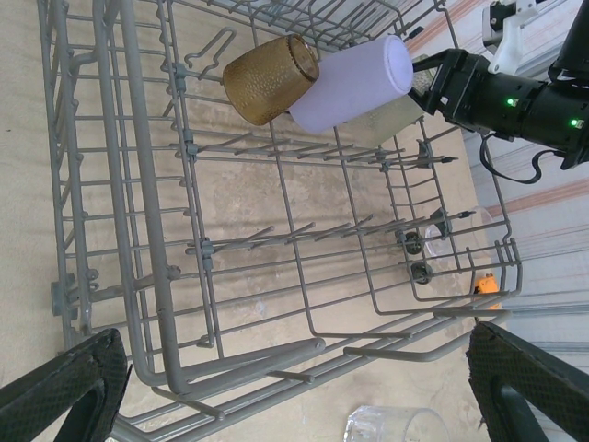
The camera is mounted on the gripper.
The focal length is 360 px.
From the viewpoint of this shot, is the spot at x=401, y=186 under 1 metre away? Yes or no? yes
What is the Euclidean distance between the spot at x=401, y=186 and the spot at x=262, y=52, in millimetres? about 316 millimetres
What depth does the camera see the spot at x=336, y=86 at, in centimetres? about 38.6 centimetres
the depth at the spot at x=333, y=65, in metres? about 0.390 metres
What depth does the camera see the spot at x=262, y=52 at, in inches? about 13.6 inches
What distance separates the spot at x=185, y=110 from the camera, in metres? about 0.375 metres
